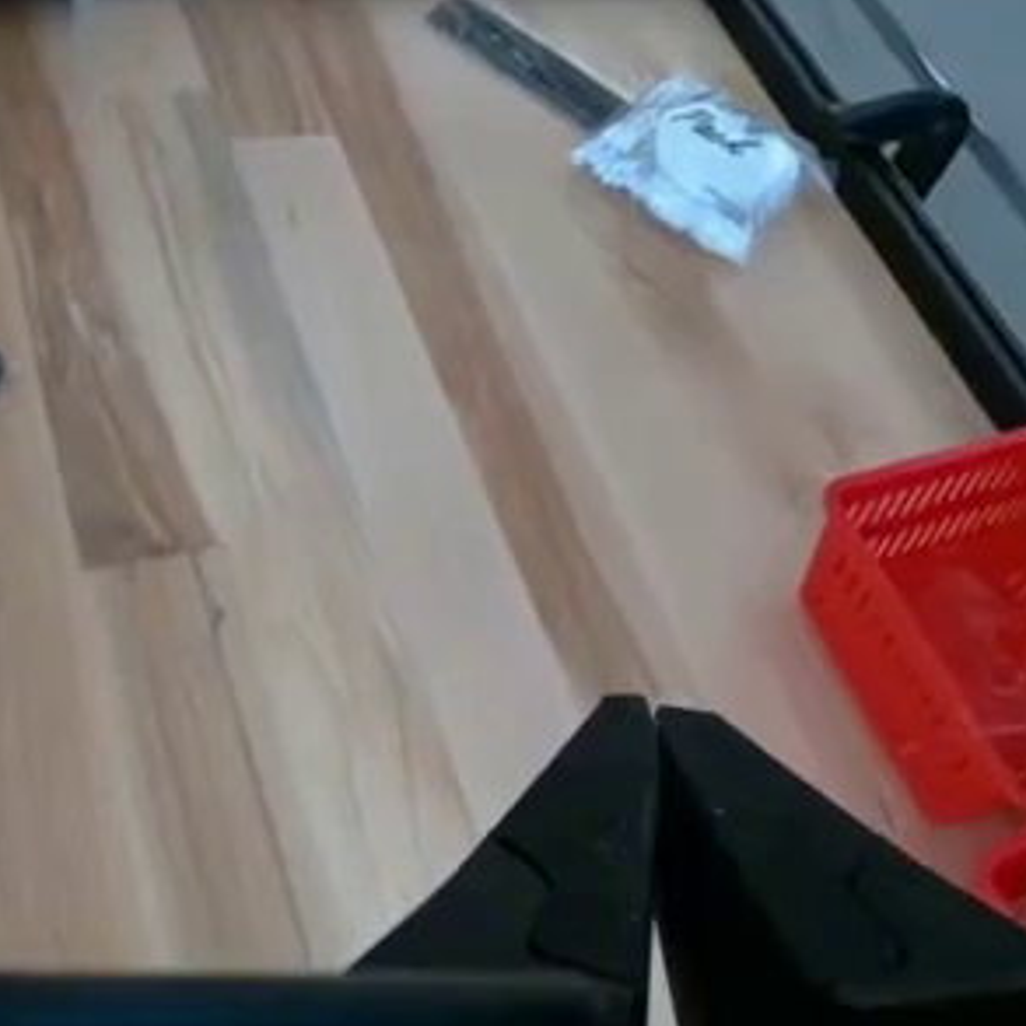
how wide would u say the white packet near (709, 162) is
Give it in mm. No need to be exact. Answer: 85mm
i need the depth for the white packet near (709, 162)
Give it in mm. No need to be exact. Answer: 503mm
